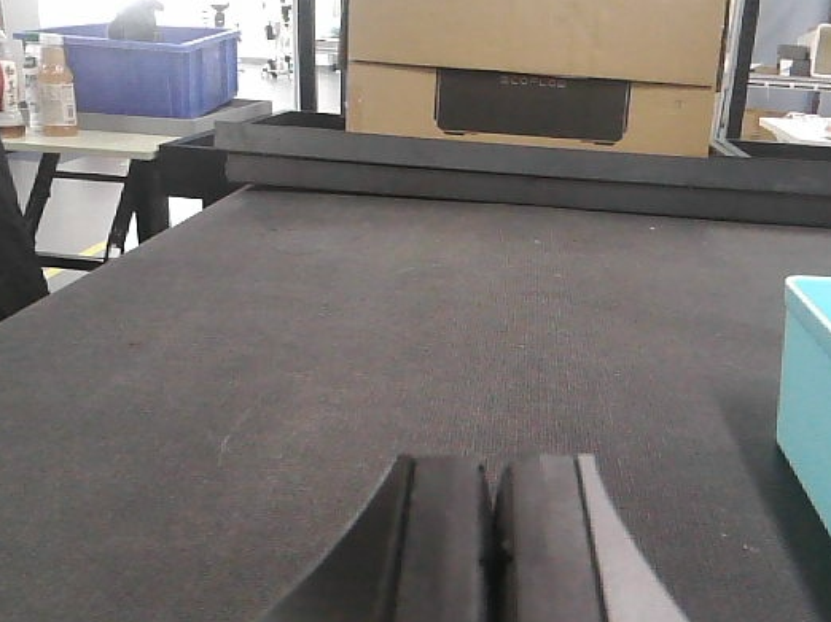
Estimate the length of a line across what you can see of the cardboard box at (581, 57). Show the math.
Physical span ≈ 47.3 cm
Edges: (346, 41), (720, 68)
Span in the image = √((720 − 346)² + (68 − 41)²) = 375 px
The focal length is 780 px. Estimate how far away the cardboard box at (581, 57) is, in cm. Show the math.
Depth = focal length × physical span / span in the image = 780 × 47.3 / 375 = 98.4 cm
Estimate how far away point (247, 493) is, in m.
0.393
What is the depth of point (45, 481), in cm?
39.8
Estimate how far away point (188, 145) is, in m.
1.403
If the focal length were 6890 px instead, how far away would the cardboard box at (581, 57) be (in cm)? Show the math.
Depth = focal length × physical span / span in the image = 6890 × 47.3 / 375 = 869.1 cm
